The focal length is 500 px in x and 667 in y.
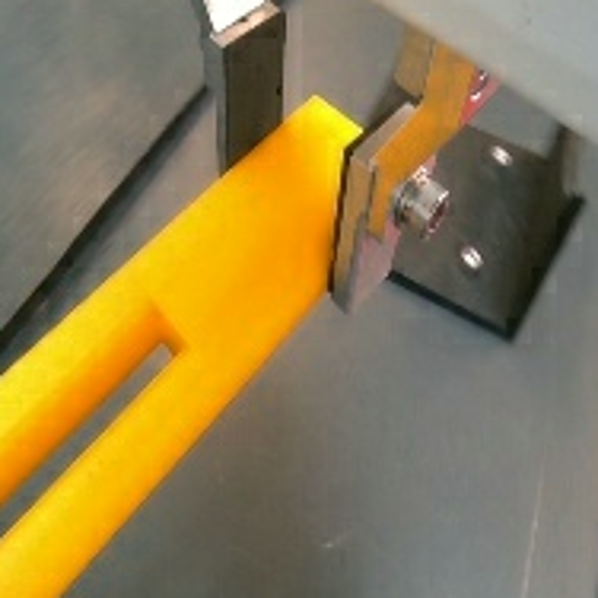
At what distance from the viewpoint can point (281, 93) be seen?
0.147m

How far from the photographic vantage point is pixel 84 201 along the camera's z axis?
27.1cm

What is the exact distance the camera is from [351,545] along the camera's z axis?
20.7cm

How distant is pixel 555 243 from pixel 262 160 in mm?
147

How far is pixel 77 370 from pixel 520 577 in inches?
7.33

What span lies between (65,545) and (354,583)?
0.133m

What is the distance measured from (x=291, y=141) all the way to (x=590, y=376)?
0.196 m

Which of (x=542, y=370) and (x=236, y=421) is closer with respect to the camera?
(x=236, y=421)

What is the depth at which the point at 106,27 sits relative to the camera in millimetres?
295

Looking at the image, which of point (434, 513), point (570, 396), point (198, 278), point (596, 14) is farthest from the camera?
point (570, 396)

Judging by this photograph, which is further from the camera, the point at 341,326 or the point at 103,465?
the point at 341,326

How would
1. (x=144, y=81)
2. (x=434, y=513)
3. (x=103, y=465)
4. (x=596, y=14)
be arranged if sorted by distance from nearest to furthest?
(x=596, y=14) → (x=103, y=465) → (x=434, y=513) → (x=144, y=81)

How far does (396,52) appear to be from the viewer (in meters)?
0.394

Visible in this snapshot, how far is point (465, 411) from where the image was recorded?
24.3 cm

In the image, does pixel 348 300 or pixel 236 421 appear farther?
pixel 236 421

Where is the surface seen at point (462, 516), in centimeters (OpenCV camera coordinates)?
(7.1, 7.1, 21.7)

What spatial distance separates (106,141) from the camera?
285 mm

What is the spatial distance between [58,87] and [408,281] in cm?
20.9

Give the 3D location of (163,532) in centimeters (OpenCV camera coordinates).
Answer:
(-5.7, 7.3, 20.3)

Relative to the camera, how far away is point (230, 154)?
0.143 meters

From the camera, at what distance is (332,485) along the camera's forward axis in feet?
0.719

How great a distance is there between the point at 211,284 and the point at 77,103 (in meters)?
0.201

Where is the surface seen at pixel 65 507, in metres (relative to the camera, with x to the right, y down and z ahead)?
(-0.048, 0.032, 0.099)
